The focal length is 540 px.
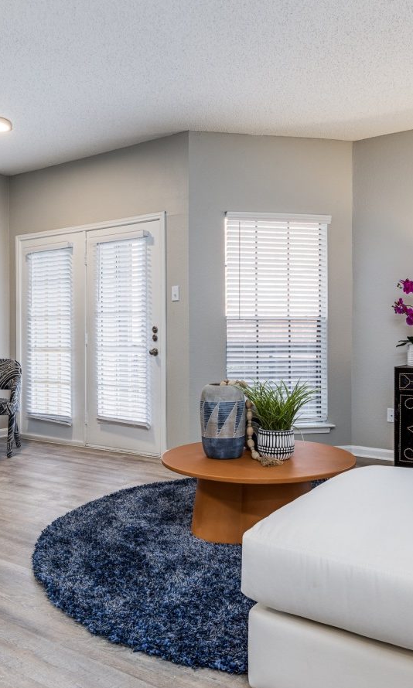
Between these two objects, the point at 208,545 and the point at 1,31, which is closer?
the point at 208,545

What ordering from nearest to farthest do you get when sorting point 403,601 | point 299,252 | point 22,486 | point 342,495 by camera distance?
point 403,601
point 342,495
point 22,486
point 299,252

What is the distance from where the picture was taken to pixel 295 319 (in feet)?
14.6

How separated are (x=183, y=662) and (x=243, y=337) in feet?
9.74

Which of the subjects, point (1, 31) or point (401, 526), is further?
point (1, 31)

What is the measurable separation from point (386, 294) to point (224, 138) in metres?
1.81

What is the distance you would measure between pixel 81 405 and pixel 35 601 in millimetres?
3024

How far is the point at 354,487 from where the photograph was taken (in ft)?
5.53

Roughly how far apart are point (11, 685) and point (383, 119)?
4143 mm

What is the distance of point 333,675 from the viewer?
4.20 ft

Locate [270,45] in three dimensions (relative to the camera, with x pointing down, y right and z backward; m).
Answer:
(-1.68, 0.36, -3.06)

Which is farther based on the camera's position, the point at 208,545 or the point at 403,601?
the point at 208,545

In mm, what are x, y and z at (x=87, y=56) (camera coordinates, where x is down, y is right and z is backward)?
(-1681, -695, -3181)

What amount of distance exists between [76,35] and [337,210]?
2447 mm

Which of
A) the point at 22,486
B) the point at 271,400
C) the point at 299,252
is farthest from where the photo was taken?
the point at 299,252

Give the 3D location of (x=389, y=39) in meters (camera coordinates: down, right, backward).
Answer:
(-1.68, 1.01, -3.00)

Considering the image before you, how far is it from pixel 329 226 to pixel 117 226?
5.89ft

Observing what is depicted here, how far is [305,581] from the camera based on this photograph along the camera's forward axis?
1.29m

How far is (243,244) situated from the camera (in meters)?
4.39

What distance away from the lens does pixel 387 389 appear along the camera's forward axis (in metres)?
4.43

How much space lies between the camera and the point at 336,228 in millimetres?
4525

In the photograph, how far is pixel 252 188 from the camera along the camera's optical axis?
4391mm

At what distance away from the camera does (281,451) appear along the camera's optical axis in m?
2.55
